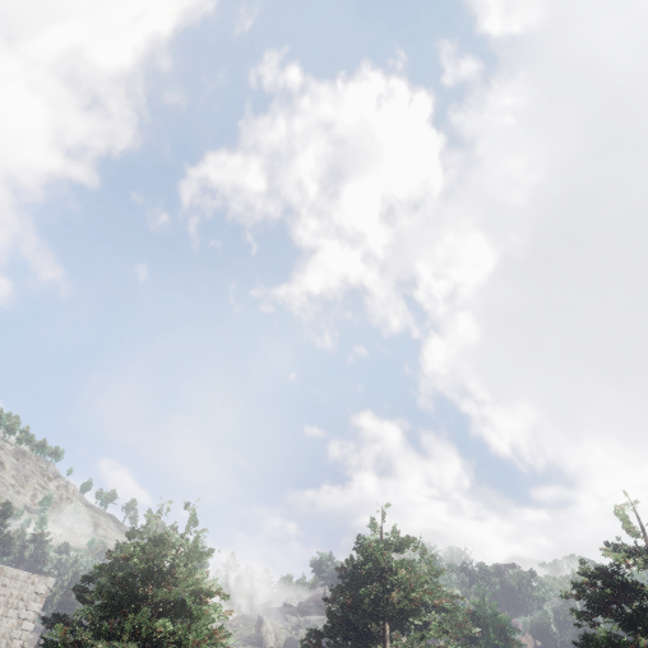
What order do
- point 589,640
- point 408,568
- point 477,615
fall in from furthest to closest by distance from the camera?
point 477,615
point 408,568
point 589,640

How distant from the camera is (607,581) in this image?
1201cm

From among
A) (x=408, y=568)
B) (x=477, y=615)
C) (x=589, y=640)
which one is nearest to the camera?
(x=589, y=640)

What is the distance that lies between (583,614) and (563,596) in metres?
0.91

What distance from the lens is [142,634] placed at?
10.2 meters

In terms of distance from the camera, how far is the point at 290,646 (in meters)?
64.6

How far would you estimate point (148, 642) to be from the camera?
10605 millimetres

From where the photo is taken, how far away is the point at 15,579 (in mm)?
22567

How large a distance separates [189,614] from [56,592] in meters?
59.9

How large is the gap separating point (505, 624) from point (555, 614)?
47.2 metres

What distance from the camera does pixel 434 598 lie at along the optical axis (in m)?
17.1

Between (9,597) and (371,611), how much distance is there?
20350 millimetres

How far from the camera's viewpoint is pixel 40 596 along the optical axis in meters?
23.3

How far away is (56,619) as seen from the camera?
16.5 meters

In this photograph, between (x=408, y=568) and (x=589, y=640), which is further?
(x=408, y=568)

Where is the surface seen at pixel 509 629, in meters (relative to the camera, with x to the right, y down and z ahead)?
(11.71, 19.61, 27.65)

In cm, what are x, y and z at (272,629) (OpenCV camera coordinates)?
(-895, 4954, 6722)

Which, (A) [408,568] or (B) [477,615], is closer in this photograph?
(A) [408,568]

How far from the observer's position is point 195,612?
10770 millimetres

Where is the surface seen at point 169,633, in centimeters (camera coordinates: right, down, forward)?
(-423, 825, 1088)

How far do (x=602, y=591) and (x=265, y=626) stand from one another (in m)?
70.4

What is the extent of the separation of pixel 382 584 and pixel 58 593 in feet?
189
